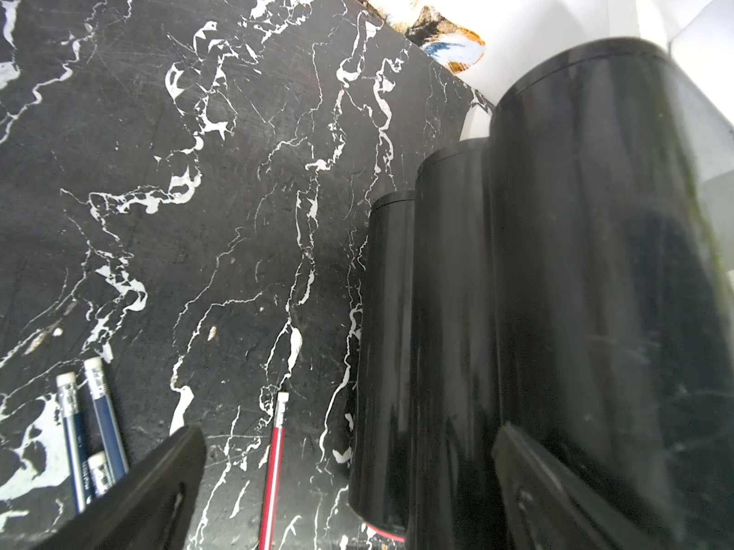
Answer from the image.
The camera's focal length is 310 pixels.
(1) What's the camera depth reading for the spot at (427, 117), in centimetres? Format: JSON
Solution: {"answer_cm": 33.6}
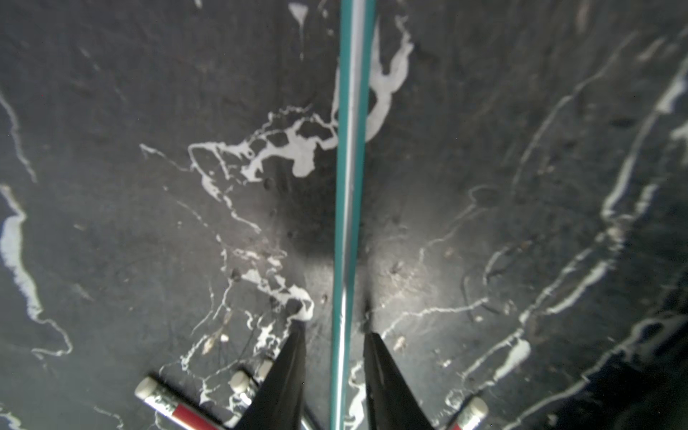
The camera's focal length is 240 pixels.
(2) What's the camera depth reading for the spot at (558, 341), in centimetres? Format: JSON
Solution: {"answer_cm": 10.3}
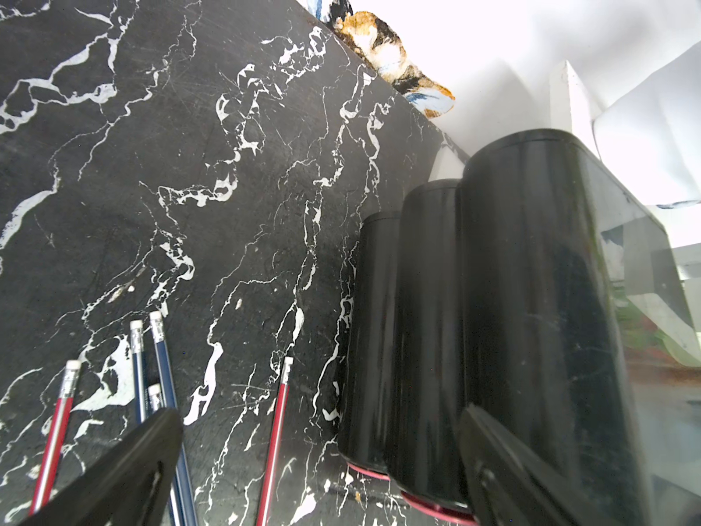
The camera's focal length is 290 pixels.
(3) What's the camera depth reading for the spot at (86, 465), in centimetres? Format: JSON
Solution: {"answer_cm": 15.6}
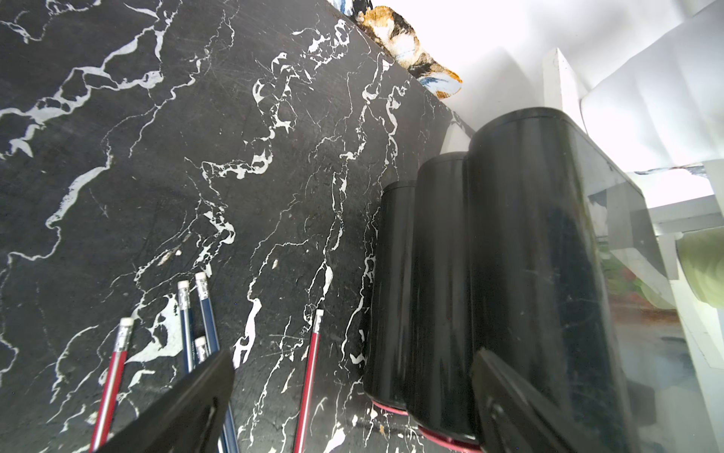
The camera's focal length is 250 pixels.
(4) What's the camera depth reading for the spot at (638, 398), in centimetres? Format: JSON
Solution: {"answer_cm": 12.1}
